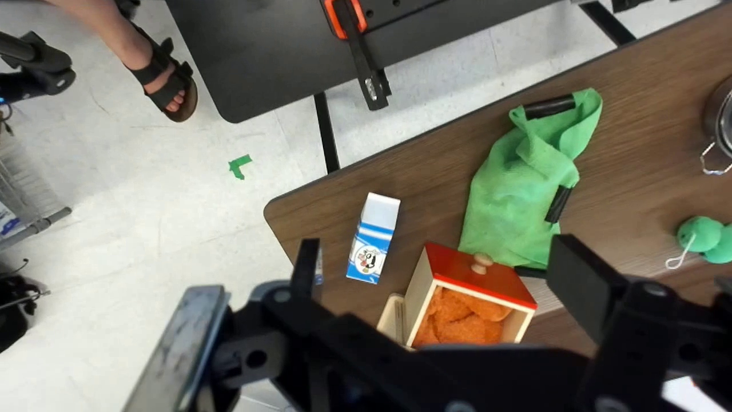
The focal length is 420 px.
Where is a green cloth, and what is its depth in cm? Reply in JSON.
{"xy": [514, 189], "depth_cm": 45.4}
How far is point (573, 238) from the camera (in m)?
0.151
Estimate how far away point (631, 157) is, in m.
0.464
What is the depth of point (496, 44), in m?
1.087
